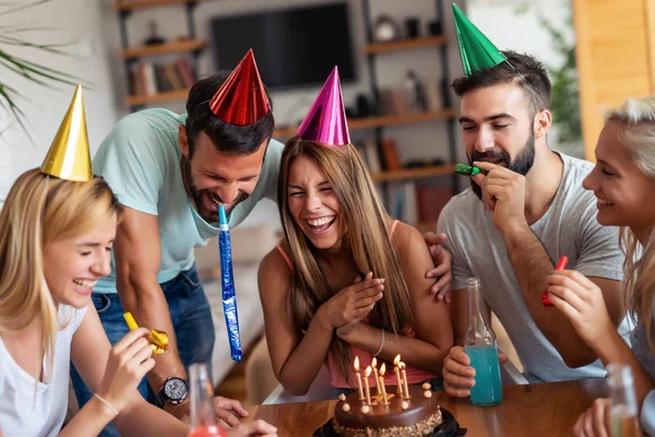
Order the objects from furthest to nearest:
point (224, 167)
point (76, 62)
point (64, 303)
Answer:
1. point (76, 62)
2. point (224, 167)
3. point (64, 303)

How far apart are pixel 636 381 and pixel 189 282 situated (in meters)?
1.48

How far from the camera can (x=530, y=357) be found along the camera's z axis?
7.42 ft

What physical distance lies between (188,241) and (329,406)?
809 millimetres

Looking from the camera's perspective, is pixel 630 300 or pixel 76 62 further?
pixel 76 62

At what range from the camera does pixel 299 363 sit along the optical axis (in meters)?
2.09

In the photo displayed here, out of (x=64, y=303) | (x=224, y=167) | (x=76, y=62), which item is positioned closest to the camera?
(x=64, y=303)

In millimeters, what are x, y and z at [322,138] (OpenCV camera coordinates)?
(-13, -208, 2084)

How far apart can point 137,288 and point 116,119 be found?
4621 mm

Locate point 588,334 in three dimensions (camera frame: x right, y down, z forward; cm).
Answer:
(51, 23, 157)

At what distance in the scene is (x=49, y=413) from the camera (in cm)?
170

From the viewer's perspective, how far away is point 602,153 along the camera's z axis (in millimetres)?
1756

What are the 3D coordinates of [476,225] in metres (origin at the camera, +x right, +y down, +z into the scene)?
(0.42, 0.02, 2.28)

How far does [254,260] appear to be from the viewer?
5.87m

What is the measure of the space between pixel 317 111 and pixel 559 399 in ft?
3.03

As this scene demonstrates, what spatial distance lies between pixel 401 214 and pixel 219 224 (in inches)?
164

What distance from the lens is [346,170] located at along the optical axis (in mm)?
2104

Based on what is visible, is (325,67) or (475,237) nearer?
(475,237)

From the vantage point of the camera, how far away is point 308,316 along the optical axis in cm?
217

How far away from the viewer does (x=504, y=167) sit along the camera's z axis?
2.14 metres

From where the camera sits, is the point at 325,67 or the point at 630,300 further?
the point at 325,67

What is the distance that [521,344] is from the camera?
226 centimetres

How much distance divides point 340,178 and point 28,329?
84 cm
